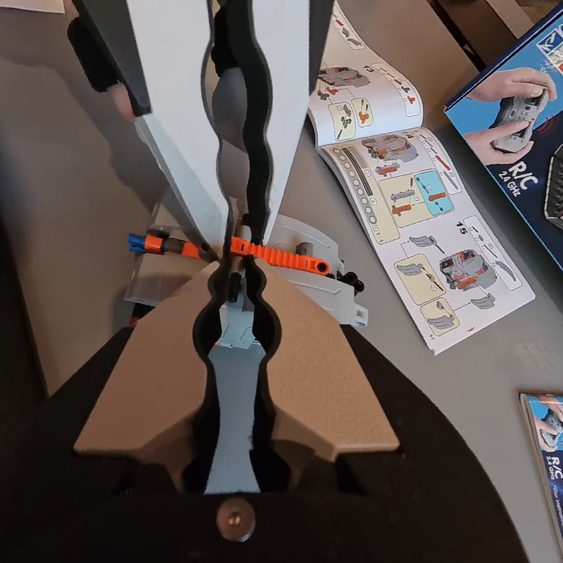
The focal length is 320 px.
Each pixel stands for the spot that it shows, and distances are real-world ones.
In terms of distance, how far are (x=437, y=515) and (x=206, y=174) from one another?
0.115 meters

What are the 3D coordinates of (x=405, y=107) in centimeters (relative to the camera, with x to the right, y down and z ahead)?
(11.0, -15.9, 32.2)

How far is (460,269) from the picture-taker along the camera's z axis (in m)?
0.286

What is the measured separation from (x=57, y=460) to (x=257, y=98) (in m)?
0.134

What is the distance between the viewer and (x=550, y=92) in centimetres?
28.1

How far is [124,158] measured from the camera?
218 millimetres

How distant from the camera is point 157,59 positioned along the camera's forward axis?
99mm

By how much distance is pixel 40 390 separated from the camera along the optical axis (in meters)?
0.146

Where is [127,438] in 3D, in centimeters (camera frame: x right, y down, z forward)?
(-3.2, 3.2, 6.1)

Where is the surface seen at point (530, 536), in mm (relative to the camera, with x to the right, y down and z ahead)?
(153, 160, 219)

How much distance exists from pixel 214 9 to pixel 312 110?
141mm

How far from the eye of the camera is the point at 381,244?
26.6 cm

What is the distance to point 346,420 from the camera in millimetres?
71

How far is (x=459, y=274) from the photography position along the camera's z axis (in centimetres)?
28.3

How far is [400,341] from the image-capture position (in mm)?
241
